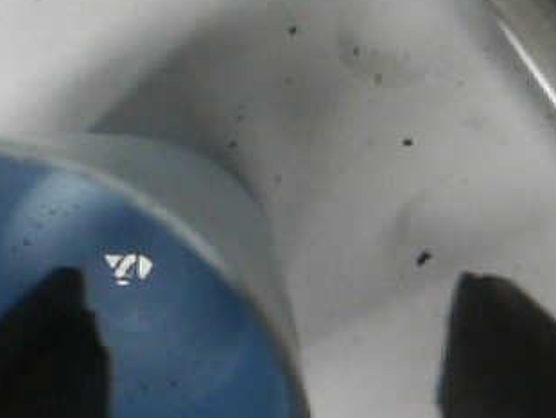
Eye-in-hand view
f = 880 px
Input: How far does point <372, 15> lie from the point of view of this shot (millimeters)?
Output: 161 mm
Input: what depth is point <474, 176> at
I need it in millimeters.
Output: 165 mm
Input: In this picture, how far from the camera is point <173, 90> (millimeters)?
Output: 167 mm
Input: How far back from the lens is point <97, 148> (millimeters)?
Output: 159 mm
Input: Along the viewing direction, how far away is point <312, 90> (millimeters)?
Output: 164 mm
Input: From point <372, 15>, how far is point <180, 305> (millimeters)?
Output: 67 mm
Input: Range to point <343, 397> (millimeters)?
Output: 176 mm
